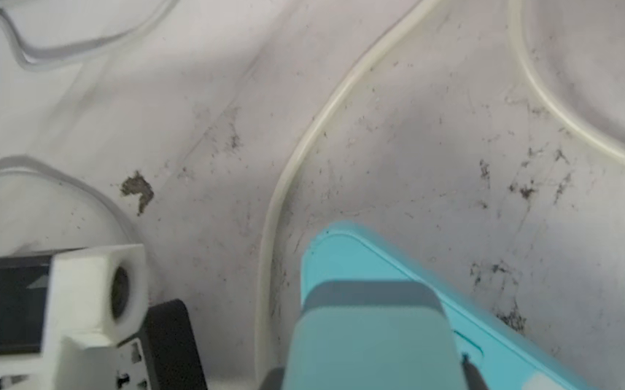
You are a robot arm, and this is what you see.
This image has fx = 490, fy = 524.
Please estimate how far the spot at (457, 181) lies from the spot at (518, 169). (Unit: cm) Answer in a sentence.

Measured in 3D, the distance from the spot at (457, 181) to the spot at (518, 169) is 3.0 cm.

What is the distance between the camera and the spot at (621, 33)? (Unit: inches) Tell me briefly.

The spot at (621, 33) sits 7.7 in from the camera.

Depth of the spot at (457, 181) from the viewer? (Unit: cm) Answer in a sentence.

The camera is separated from the spot at (457, 181) by 23.6 cm.

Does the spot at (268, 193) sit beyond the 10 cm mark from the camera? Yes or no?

yes

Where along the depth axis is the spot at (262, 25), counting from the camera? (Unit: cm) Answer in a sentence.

The range from the camera to the spot at (262, 25) is 30.2 cm.

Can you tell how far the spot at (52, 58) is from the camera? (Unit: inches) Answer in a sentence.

Seen from the camera, the spot at (52, 58) lies at a depth of 16.5 in.

